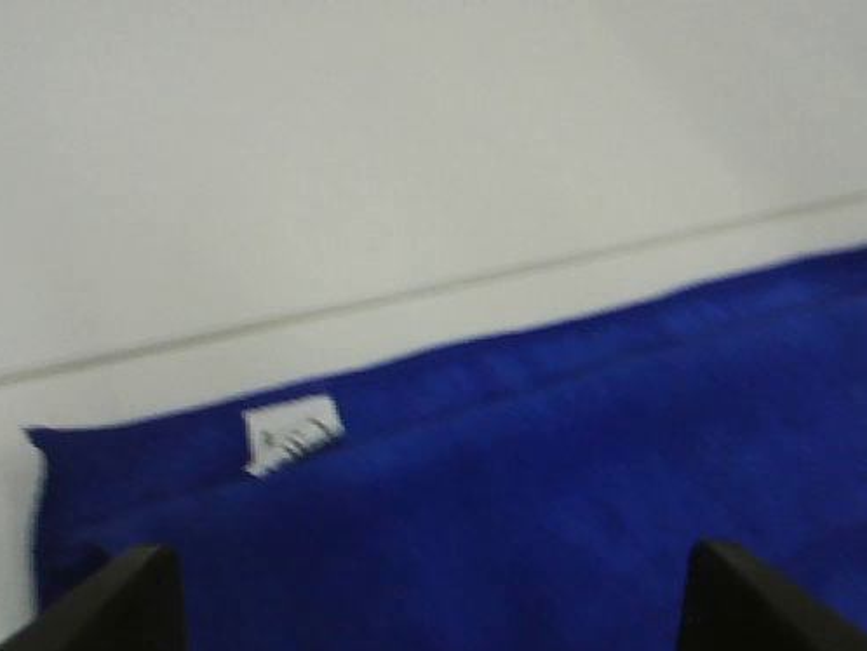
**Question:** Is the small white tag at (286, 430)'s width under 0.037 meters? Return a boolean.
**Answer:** true

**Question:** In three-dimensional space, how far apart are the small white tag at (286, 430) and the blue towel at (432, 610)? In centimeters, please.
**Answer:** 6.5 centimeters

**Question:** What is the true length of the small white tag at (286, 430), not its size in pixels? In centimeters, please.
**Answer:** 2.7 centimeters

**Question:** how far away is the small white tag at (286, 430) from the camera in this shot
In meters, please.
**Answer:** 0.245 meters

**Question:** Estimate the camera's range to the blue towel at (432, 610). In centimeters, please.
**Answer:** 22.4 centimeters

